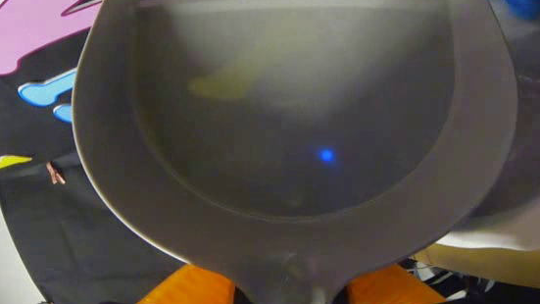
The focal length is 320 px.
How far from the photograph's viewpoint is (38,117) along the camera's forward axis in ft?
2.055

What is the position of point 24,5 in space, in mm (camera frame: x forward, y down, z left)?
(249, -178, 302)

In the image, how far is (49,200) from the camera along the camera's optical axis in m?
1.195

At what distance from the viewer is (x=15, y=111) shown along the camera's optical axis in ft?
1.722

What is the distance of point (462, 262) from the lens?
0.485 m

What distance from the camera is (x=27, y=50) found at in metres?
0.349

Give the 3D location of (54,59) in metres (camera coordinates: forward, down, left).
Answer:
(0.422, -0.158, 0.374)

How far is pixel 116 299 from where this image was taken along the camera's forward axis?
3.995 feet

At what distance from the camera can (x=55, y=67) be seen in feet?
1.479

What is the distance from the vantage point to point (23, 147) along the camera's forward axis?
0.779 metres

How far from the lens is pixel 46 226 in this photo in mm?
1179
